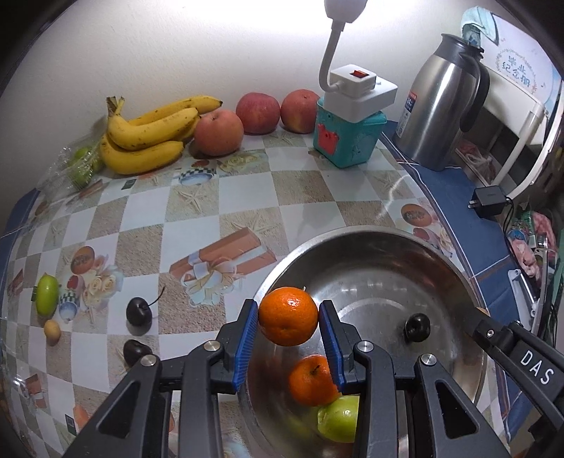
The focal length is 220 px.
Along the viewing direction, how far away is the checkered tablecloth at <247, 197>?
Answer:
24.0 centimetres or so.
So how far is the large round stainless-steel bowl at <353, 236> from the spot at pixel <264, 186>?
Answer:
approx 12.4 centimetres
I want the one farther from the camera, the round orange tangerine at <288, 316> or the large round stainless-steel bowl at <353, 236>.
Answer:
It's the large round stainless-steel bowl.
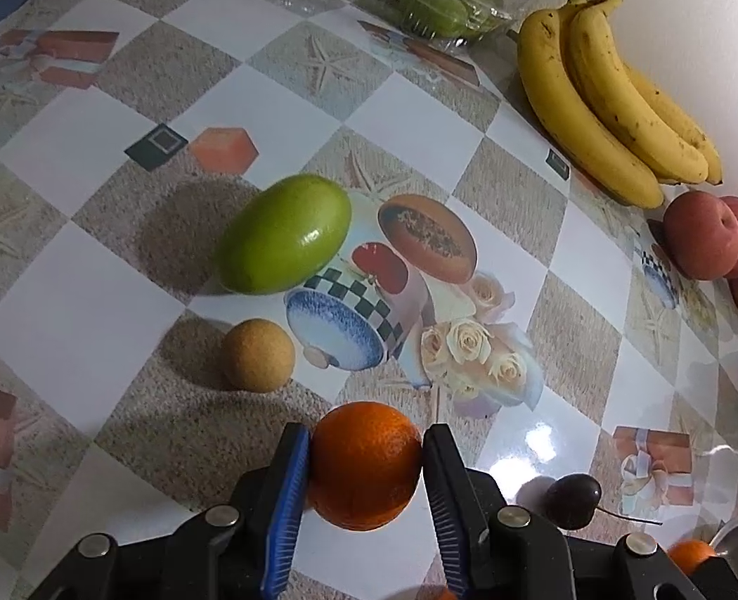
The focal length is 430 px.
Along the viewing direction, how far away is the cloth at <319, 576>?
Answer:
13.0 centimetres or so.
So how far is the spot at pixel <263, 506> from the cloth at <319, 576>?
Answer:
approx 7.9 centimetres
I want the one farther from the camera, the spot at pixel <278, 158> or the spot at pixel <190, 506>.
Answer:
It's the spot at pixel <278, 158>.
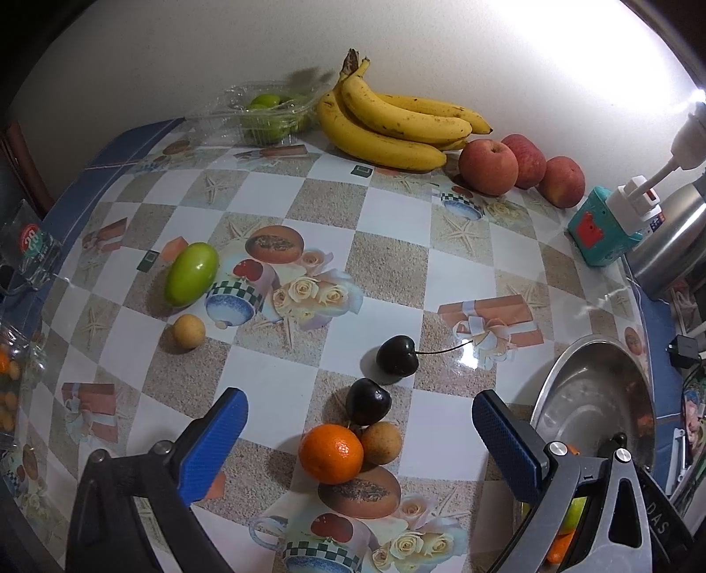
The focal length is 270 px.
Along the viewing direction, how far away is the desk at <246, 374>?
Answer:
17.2 centimetres or so.
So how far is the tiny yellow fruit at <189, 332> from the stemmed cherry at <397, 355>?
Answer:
approx 14.1 centimetres
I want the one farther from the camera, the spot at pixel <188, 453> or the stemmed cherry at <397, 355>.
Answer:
It's the stemmed cherry at <397, 355>.
